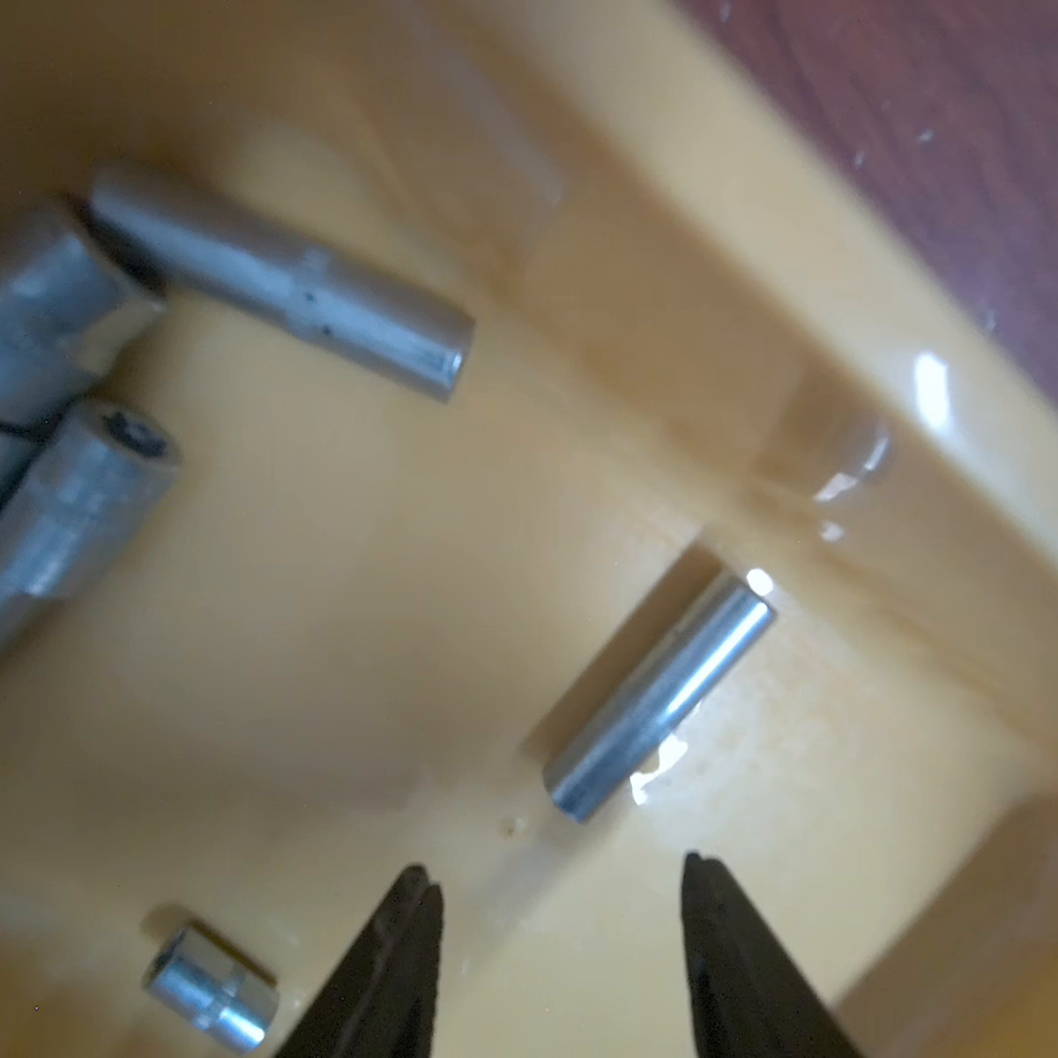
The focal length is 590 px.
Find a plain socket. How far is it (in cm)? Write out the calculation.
Position in the image: (659, 701)
Edges: (561, 810), (751, 586)
Span in the image = √((751 − 561)² + (810 − 586)²) = 294 px
Real span ≈ 5.1 cm
Distance = focal length × real span / span in the image = 590 × 5.1 / 294 = 10.2 cm
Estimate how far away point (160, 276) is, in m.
0.084
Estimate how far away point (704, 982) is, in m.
0.081
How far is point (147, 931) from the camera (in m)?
0.118
